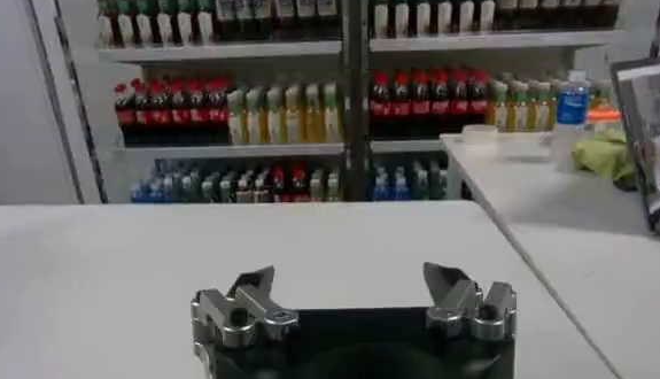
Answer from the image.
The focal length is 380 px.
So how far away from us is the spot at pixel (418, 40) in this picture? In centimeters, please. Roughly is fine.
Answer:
It's about 133 cm away.
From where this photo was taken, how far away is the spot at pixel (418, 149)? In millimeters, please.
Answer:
About 1400 mm.
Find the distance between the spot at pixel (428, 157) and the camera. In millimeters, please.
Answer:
1601 mm or so.
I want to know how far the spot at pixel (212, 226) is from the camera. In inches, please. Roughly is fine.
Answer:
Roughly 25 in.
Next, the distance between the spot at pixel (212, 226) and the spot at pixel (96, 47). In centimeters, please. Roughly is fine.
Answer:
approx 122 cm
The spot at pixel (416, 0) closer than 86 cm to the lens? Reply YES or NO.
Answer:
NO
